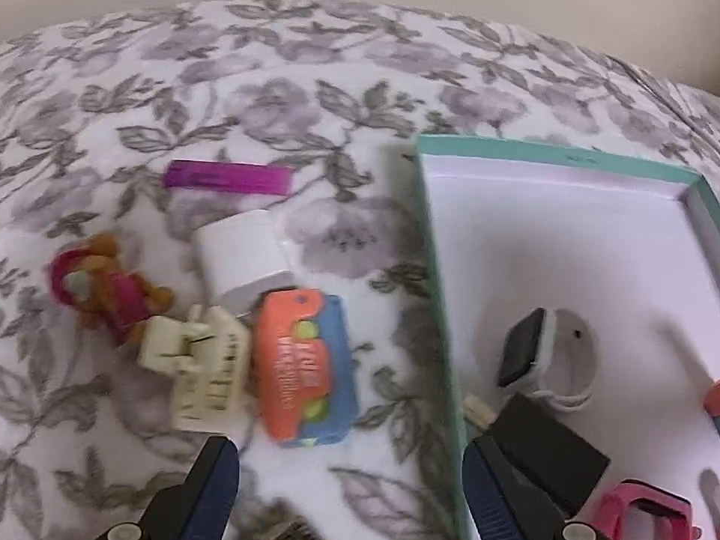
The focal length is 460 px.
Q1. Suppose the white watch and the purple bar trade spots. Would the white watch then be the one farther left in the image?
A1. yes

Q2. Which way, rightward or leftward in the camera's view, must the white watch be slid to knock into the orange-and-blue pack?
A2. leftward

